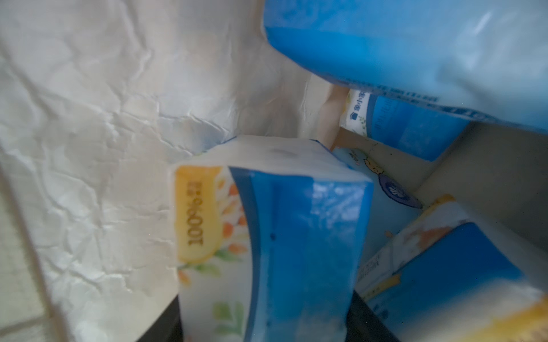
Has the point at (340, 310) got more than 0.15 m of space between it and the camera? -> no
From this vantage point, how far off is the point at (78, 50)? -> 0.064 m
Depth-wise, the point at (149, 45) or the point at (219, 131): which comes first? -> the point at (149, 45)
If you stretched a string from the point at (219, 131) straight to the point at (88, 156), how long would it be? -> 0.055 m
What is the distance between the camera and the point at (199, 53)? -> 0.081 m
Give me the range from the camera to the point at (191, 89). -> 0.089 m
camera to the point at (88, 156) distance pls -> 0.078 m
